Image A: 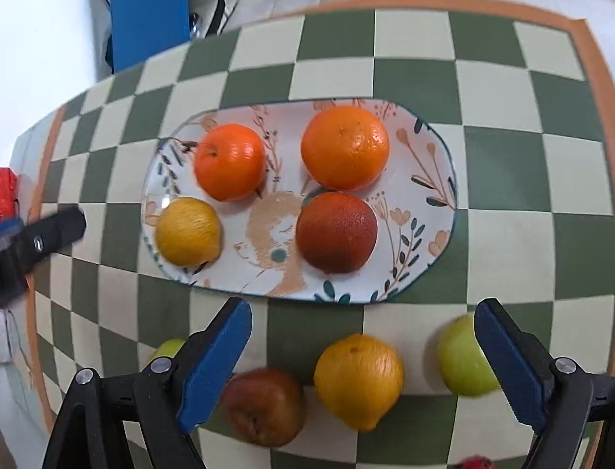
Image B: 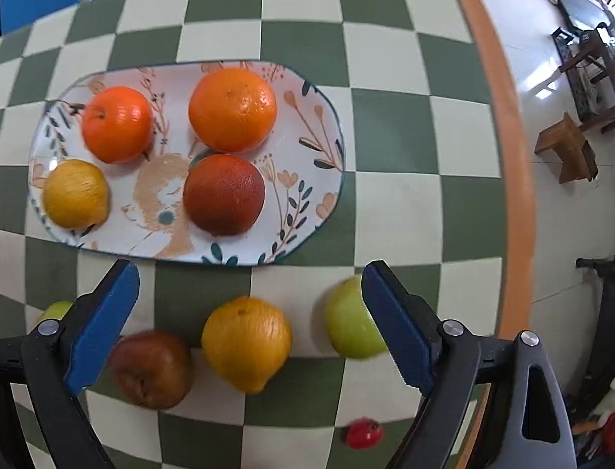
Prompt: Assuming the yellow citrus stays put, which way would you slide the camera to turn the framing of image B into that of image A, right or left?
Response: Left.

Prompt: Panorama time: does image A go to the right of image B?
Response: No.

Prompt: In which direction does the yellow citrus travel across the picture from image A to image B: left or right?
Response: Left.

